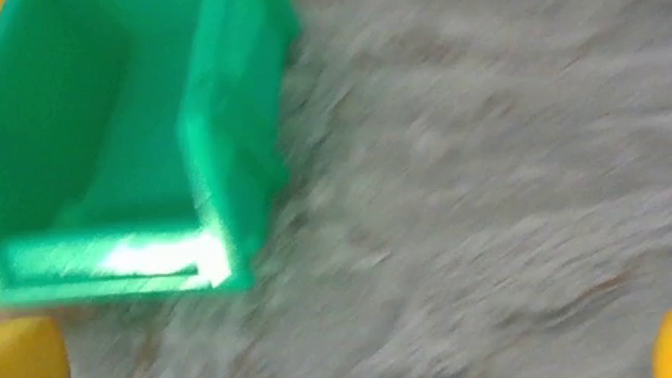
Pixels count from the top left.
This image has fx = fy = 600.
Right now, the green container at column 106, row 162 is 0.247 m from the gripper tips.
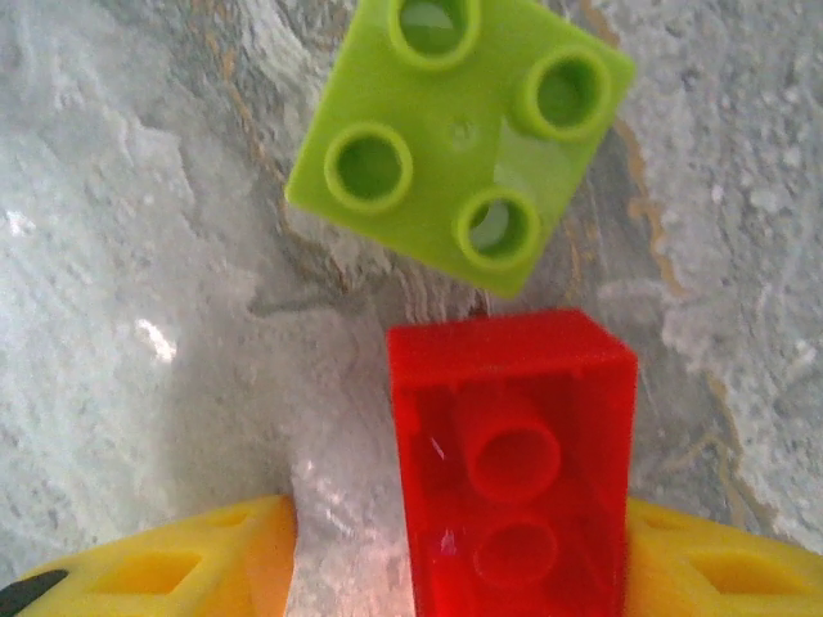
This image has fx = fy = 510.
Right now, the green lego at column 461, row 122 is 0.067 m from the gripper tips.
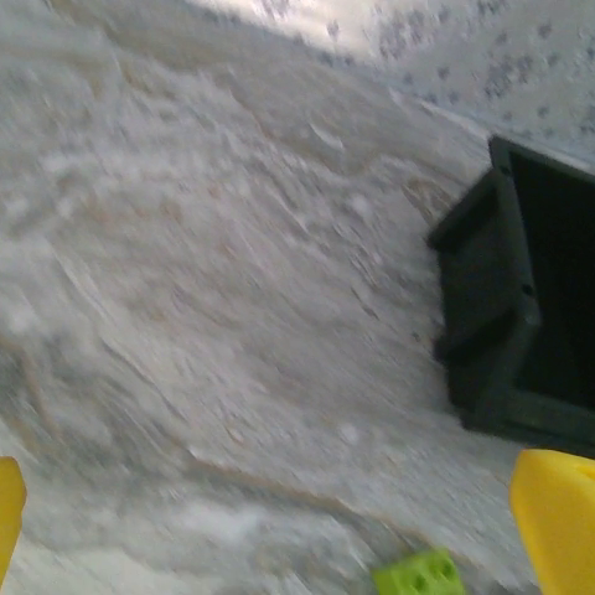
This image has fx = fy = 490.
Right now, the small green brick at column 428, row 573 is 0.165 m from the gripper tips.
